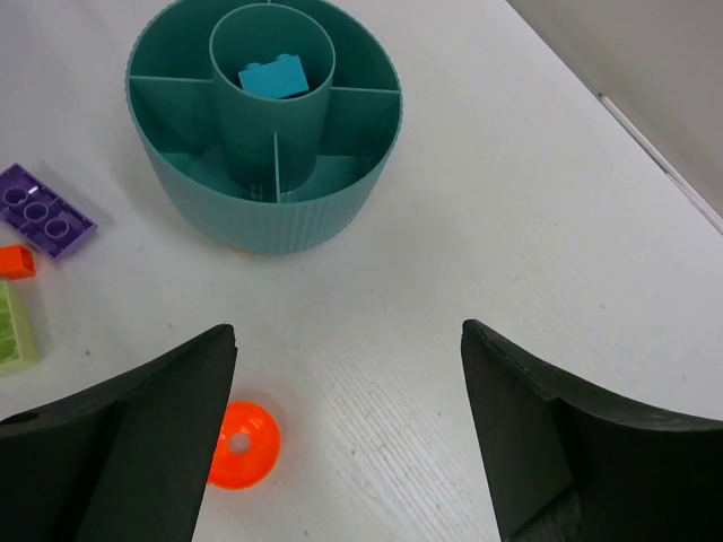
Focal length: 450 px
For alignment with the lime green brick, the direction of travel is left.
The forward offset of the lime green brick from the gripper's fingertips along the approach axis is 4.0 cm.
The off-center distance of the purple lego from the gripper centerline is 18.2 cm left.
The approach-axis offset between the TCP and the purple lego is 11.4 cm.
